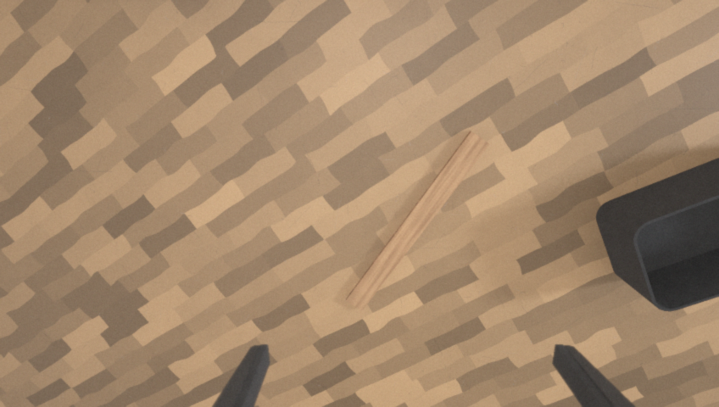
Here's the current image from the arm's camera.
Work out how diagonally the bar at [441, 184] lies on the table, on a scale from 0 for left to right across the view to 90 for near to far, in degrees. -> 57
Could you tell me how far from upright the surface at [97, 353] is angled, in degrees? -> 90
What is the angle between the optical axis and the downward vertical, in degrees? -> 17
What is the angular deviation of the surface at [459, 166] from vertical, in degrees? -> 90
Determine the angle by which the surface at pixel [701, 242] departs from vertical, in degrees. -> 90
